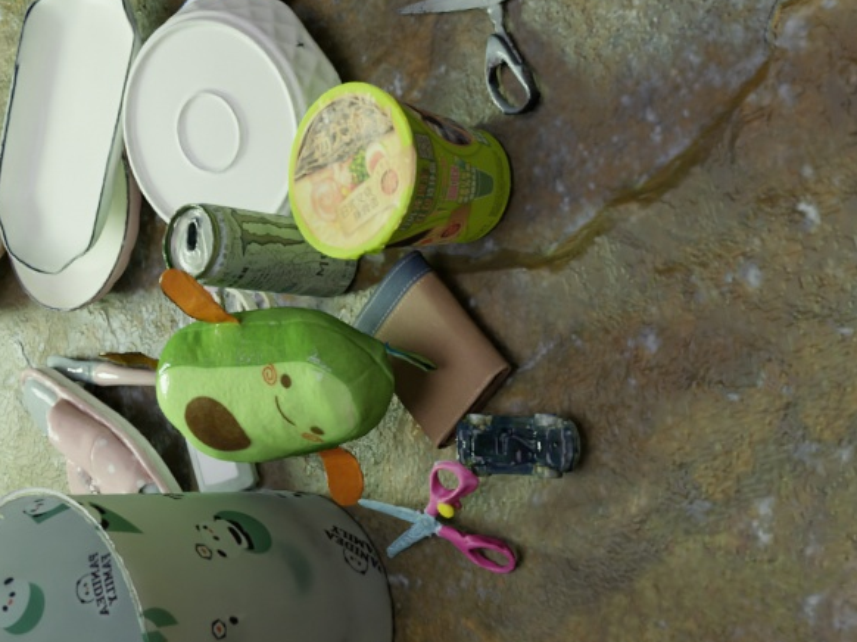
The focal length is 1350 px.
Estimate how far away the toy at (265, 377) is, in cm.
95.5
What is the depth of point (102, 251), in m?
1.21
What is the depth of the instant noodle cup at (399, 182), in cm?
89.6
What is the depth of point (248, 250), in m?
0.95
